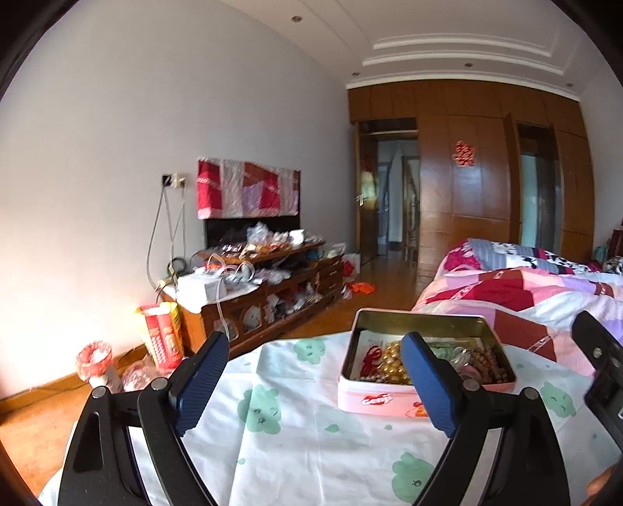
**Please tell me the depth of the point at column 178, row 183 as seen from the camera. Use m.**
1.201

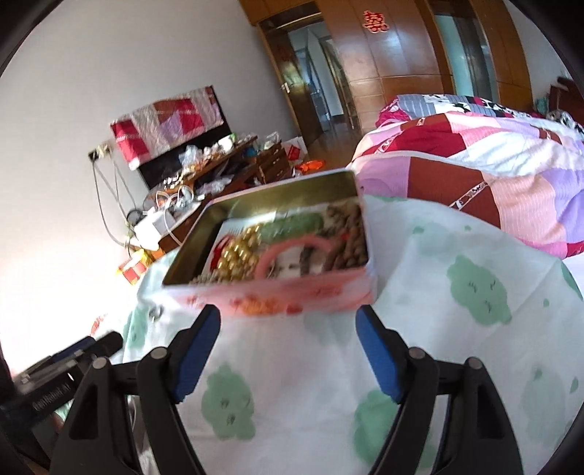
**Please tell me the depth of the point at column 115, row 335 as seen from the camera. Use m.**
0.136

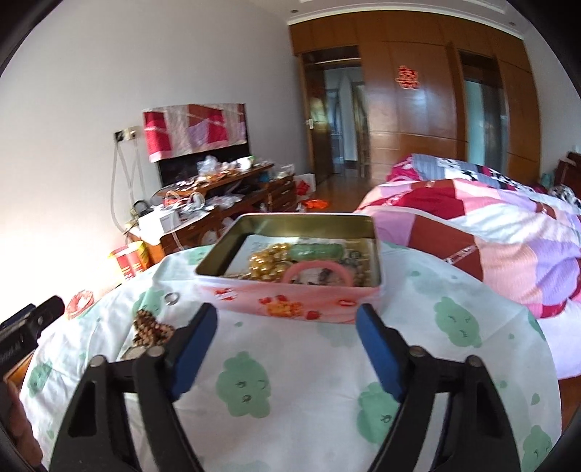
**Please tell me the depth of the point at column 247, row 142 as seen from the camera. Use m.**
1.787

